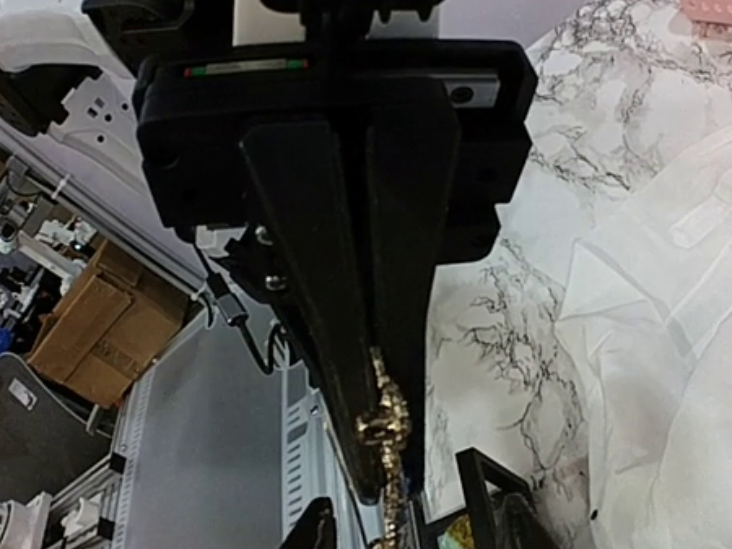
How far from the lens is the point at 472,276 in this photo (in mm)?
450

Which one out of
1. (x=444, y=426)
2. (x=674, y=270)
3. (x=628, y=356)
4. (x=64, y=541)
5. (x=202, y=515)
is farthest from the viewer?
(x=64, y=541)

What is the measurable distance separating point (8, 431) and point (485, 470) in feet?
5.260

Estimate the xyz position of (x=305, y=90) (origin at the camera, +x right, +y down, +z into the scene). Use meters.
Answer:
(-0.014, -0.040, 0.117)

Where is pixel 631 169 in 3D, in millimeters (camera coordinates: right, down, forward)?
(202, -78, 384)

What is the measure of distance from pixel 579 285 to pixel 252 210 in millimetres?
288

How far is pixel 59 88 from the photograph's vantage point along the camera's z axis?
37.6cm

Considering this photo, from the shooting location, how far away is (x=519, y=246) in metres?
0.429

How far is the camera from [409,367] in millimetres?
100

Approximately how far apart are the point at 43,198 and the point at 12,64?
605 mm

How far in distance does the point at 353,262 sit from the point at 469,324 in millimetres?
329

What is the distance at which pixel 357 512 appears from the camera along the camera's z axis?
0.414 metres

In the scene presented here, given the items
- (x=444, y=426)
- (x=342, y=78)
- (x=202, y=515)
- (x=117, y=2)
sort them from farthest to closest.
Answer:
(x=202, y=515) > (x=444, y=426) > (x=117, y=2) > (x=342, y=78)

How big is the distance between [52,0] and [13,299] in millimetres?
3590

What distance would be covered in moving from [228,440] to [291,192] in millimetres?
550

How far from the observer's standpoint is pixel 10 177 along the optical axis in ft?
2.506

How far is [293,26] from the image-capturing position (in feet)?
0.406

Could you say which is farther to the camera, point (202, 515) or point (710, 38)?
point (202, 515)

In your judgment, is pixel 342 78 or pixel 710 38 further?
pixel 710 38

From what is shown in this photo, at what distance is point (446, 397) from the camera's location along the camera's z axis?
397 millimetres

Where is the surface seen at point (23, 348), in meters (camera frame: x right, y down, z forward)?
(-2.197, 0.503, 3.092)

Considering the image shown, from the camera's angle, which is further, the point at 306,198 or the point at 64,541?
the point at 64,541

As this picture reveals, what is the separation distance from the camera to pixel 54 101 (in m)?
0.374
